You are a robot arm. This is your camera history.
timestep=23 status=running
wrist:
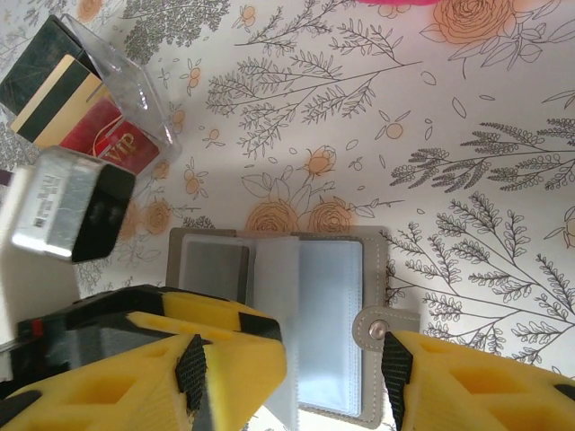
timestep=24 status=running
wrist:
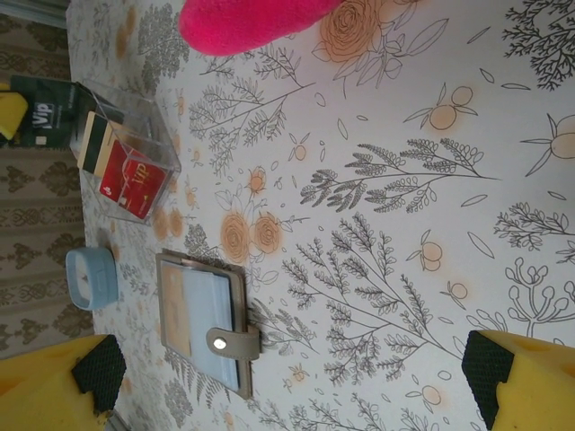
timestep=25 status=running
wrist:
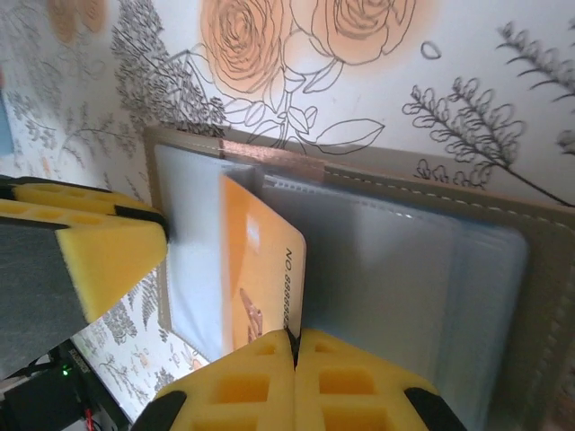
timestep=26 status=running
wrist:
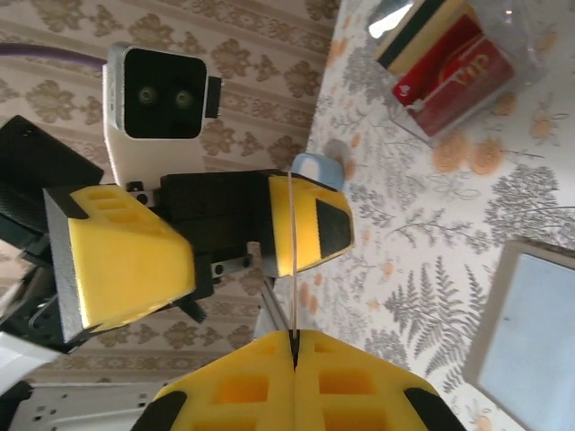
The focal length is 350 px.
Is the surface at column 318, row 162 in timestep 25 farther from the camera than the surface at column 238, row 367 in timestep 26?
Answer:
yes
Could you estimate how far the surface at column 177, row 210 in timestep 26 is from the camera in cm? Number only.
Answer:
18.0
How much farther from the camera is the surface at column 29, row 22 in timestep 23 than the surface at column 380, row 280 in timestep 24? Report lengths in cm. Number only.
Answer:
23.3
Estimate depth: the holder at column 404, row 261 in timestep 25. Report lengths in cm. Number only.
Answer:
8.1
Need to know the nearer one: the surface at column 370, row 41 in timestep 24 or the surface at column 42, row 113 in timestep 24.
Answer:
surface at column 370, row 41 in timestep 24
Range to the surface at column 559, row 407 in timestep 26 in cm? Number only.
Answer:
19.4
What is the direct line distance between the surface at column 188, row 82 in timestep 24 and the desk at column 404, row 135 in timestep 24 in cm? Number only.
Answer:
22.5
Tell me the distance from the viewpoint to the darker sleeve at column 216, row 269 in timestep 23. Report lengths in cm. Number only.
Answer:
24.2
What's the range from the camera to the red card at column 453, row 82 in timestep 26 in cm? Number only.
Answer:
26.8
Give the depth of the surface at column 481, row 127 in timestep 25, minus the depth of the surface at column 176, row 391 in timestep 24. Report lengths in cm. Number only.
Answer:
-32.2
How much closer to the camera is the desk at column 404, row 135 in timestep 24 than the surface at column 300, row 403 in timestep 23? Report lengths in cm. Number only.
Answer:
4.2
